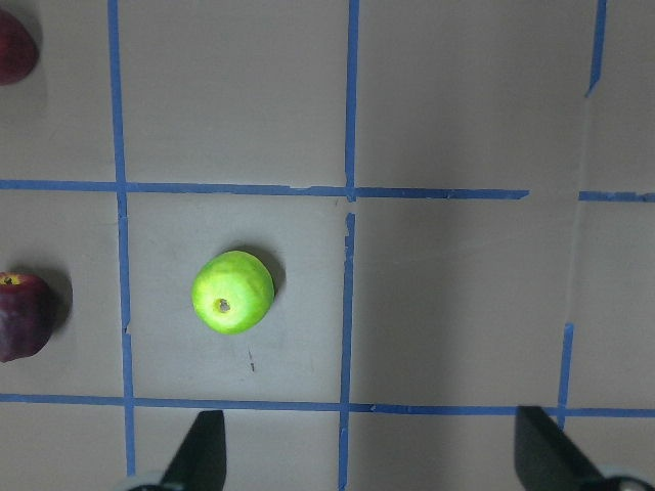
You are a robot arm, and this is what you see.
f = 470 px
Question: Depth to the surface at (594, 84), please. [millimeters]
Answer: Depth: 476 millimeters.

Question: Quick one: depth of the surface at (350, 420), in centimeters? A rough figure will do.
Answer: 53 centimeters, roughly.

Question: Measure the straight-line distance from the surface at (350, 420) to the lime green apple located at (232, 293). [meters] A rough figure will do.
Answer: Just about 0.21 meters.

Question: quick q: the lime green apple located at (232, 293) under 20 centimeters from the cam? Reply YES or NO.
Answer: NO.

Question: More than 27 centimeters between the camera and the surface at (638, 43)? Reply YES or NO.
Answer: YES.

